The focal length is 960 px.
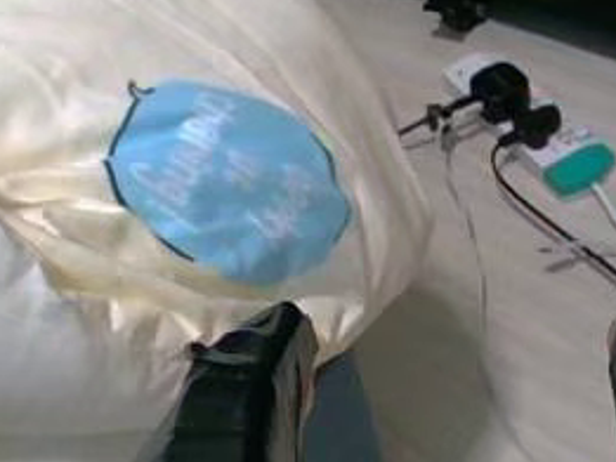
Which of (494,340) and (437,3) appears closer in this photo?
(494,340)

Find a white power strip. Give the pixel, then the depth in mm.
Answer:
(574, 166), 826 mm

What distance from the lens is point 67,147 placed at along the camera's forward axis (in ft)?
0.996

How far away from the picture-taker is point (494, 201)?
0.837 meters

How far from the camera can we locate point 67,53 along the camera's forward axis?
32.4 centimetres

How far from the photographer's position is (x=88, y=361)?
272mm

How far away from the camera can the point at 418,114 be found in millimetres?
920

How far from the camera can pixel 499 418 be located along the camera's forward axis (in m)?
0.700

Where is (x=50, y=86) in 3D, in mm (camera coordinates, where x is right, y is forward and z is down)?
(-83, 313, -47)

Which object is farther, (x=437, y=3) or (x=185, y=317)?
(x=437, y=3)

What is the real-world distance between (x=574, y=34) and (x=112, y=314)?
769 millimetres

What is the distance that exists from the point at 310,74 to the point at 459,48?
0.624 metres

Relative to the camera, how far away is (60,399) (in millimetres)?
274

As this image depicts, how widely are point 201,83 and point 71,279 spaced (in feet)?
0.323

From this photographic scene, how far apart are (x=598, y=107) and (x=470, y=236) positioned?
0.617 ft

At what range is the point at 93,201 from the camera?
29.4 centimetres

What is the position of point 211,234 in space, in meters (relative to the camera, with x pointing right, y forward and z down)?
(-0.031, 0.313, 0.001)

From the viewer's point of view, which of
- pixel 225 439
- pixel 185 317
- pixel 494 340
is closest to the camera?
pixel 225 439
